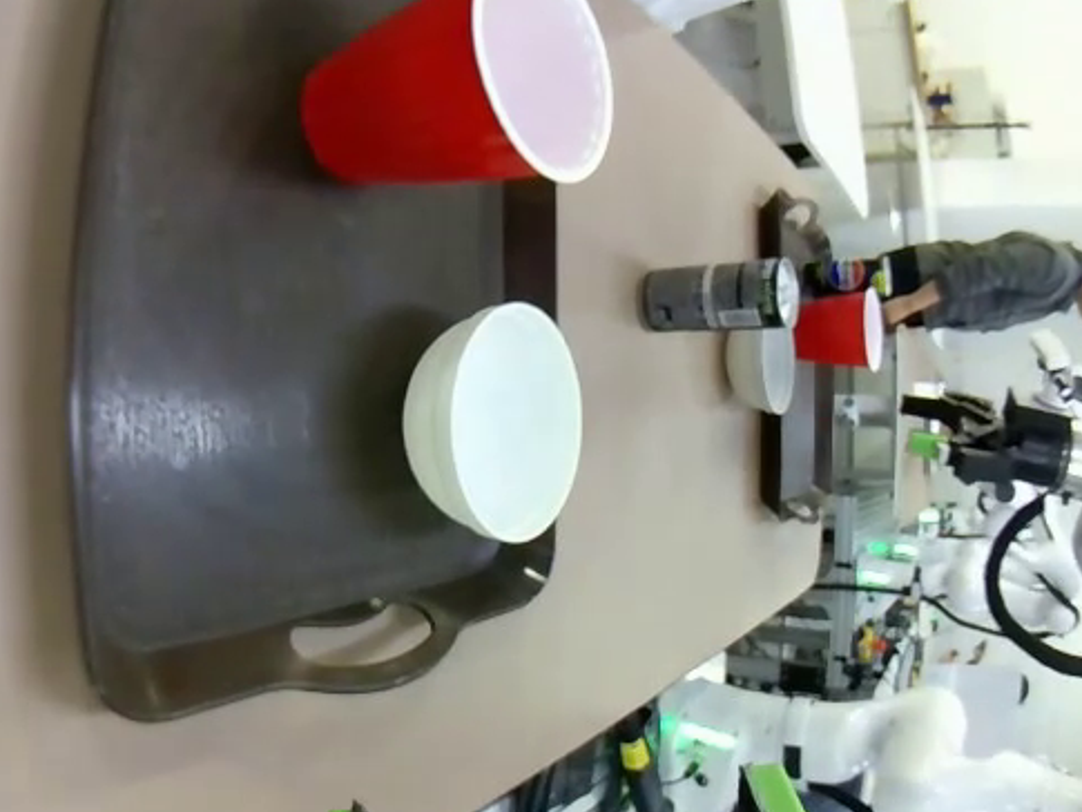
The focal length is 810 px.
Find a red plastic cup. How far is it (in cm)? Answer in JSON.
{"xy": [451, 99], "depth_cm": 25.9}
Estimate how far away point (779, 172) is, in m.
0.962
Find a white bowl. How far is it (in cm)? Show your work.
Pixel: (491, 418)
Edge pixels: (491, 306), (491, 538)
Size in the image = 538 − 306 = 232 px
True size ≈ 10.3 cm
Distance = focal length × true size ÷ size in the image = 810 × 10.3 ÷ 232 = 36.0 cm
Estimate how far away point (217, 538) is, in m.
0.301
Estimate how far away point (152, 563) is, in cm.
27.6
